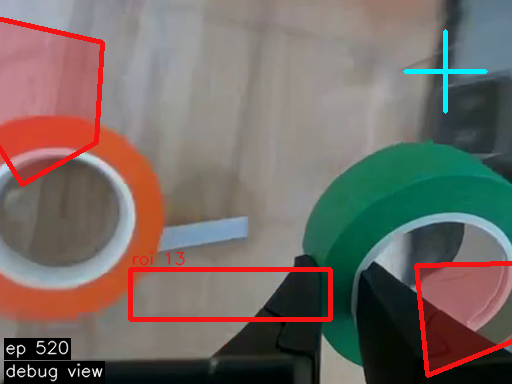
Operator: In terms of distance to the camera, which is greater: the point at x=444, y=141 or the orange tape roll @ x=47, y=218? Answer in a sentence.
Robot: Out of the point at x=444, y=141 and the orange tape roll @ x=47, y=218, the one further from the camera is the point at x=444, y=141.
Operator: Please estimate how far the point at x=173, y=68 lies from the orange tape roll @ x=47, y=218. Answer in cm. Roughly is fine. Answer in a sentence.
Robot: The distance separating the point at x=173, y=68 and the orange tape roll @ x=47, y=218 is roughly 7cm.
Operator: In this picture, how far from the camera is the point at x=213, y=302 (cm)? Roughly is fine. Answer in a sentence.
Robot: From the lens, the point at x=213, y=302 is about 18cm away.
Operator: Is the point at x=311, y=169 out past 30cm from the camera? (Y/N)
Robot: N
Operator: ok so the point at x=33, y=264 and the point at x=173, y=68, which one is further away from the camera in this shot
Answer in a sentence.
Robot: Of the point at x=33, y=264 and the point at x=173, y=68, the one sitting further away is the point at x=173, y=68.
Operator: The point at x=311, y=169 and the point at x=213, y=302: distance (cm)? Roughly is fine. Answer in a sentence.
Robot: The real-world distance between the point at x=311, y=169 and the point at x=213, y=302 is approximately 8cm.
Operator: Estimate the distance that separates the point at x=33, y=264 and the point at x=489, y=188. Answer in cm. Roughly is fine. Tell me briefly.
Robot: Straight-line distance, the point at x=33, y=264 to the point at x=489, y=188: 15cm.
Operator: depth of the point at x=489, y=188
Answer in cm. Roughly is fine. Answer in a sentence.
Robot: The point at x=489, y=188 sits 9cm from the camera.
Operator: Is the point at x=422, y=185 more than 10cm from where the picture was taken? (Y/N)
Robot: N
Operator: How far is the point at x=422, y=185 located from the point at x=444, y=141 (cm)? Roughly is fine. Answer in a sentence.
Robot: The actual distance between the point at x=422, y=185 and the point at x=444, y=141 is close to 15cm.
